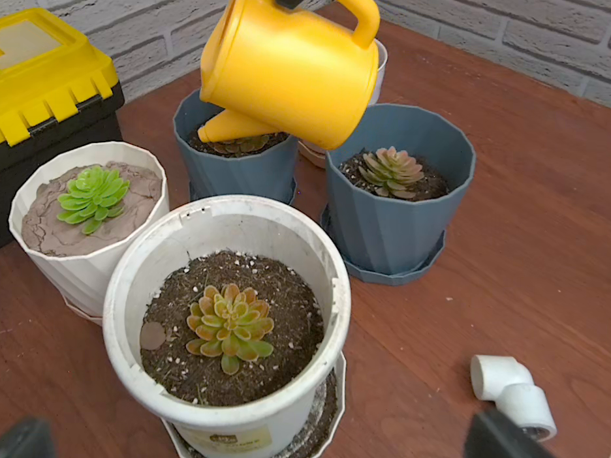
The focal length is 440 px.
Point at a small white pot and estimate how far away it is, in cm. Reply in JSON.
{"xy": [79, 274], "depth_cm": 36.3}
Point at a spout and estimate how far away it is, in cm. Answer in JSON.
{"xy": [218, 132], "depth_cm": 39.9}
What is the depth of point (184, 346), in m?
0.32
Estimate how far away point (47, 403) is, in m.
0.39
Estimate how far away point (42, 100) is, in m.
0.46
